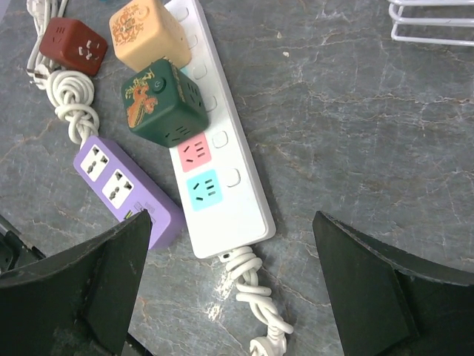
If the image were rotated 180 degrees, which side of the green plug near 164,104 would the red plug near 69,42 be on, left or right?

right

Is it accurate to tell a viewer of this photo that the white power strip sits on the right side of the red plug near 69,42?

yes

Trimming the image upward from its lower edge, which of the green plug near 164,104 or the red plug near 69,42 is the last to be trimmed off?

the red plug

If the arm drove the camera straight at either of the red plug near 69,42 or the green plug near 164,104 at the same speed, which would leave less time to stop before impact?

the green plug

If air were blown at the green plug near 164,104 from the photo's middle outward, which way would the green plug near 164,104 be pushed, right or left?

left

